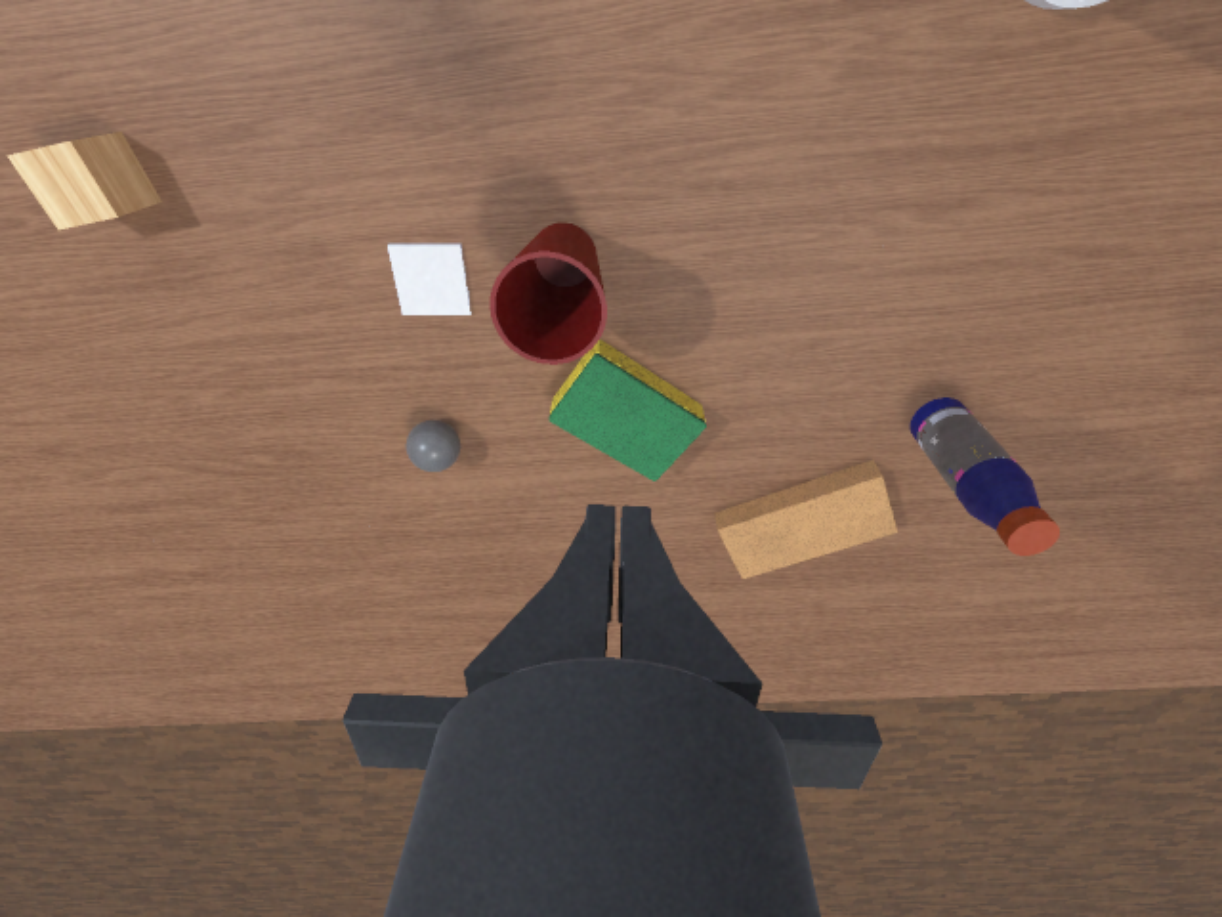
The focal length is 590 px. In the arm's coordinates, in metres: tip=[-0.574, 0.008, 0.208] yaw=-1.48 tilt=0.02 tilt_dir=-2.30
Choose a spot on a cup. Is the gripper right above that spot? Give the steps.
Cup: pixel (550, 297)
Where the gripper would land: (623, 229)
Error right in the image ≈ -0.049 m
Error up in the image ≈ -0.040 m
Image right, in the arm's axes = (cos(yaw), sin(yaw)) = (cos(-1.48), sin(-1.48)) = (0.091, -0.996)
Image up, in the arm's axes = (-sin(yaw), cos(yaw)) = (0.996, 0.091)
Move = error right × image right + error up × image up = -0.049 × (0.091, -0.996) + (-0.040) × (0.996, 0.091) = (-0.044, 0.045) m
New position = tip + move = (-0.574, 0.008) + (-0.044, 0.045) = (-0.618, 0.053) m
Distance to move = √((-0.044)² + 0.045²) = 0.063 m
Lined up (within 0.02 m)? 0.063 ≥ 0.02, so no
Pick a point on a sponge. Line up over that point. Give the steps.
Sponge: pixel (627, 411)
Where the gripper would land: (623, 229)
Error right in the image ≈ 0.007 m
Error up in the image ≈ -0.124 m
Image right, in the arm's axes = (cos(yaw), sin(yaw)) = (cos(-1.48), sin(-1.48)) = (0.091, -0.996)
Image up, in the arm's axes = (-sin(yaw), cos(yaw)) = (0.996, 0.091)
Move = error right × image right + error up × image up = 0.007 × (0.091, -0.996) + (-0.124) × (0.996, 0.091) = (-0.123, -0.018) m
New position = tip + move = (-0.574, 0.008) + (-0.123, -0.018) = (-0.697, -0.010) m
Distance to move = √((-0.123)² + (-0.018)²) = 0.124 m
Lined up before the move (within 0.02 m)? 0.124 ≥ 0.02, so no
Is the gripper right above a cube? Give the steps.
Cube: pixel (86, 180)
Where the gripper would land: (623, 229)
Error right in the image ≈ -0.321 m
Error up in the image ≈ 0.030 m
Image right, in the arm's axes = (cos(yaw), sin(yaw)) = (cos(-1.48), sin(-1.48)) = (0.091, -0.996)
Image up, in the arm's axes = (-sin(yaw), cos(yaw)) = (0.996, 0.091)
Move = error right × image right + error up × image up = -0.321 × (0.091, -0.996) + 0.030 × (0.996, 0.091) = (0.001, 0.322) m
New position = tip + move = (-0.574, 0.008) + (0.001, 0.322) = (-0.573, 0.330) m
Distance to move = √(0.001² + 0.322²) = 0.322 m
Lined up (within 0.02 m)? 0.322 ≥ 0.02, so no
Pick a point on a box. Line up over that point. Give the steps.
Box: pixel (808, 520)
Where the gripper would land: (623, 229)
Error right in the image ≈ 0.169 m
Error up in the image ≈ -0.233 m
Image right, in the arm's axes = (cos(yaw), sin(yaw)) = (cos(-1.48), sin(-1.48)) = (0.091, -0.996)
Image up, in the arm's axes = (-sin(yaw), cos(yaw)) = (0.996, 0.091)
Move = error right × image right + error up × image up = 0.169 × (0.091, -0.996) + (-0.233) × (0.996, 0.091) = (-0.217, -0.190) m
New position = tip + move = (-0.574, 0.008) + (-0.217, -0.190) = (-0.791, -0.182) m
Distance to move = √((-0.217)² + (-0.190)²) = 0.288 m
Lined up before the move (within 0.02 m)? 0.288 ≥ 0.02, so no
